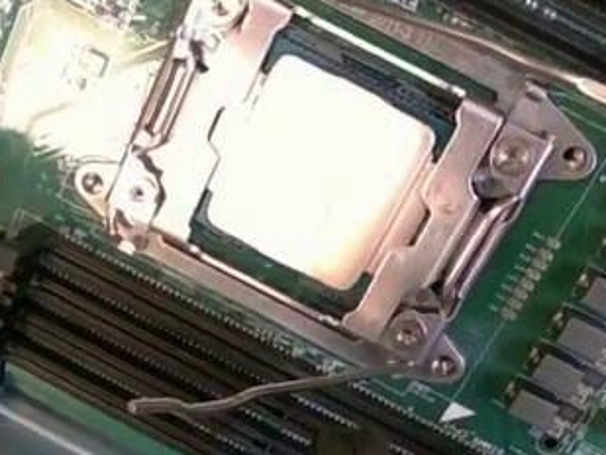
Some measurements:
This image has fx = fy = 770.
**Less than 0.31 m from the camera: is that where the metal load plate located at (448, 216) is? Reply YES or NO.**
YES

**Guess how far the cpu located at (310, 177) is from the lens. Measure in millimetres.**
Around 168 mm

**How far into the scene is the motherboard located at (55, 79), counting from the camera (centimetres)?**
Around 17.9 cm

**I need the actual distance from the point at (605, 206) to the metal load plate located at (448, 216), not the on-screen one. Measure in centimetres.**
Around 3.5 cm

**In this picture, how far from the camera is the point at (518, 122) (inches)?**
Around 6.5 in

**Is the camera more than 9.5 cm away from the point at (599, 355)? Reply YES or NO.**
YES

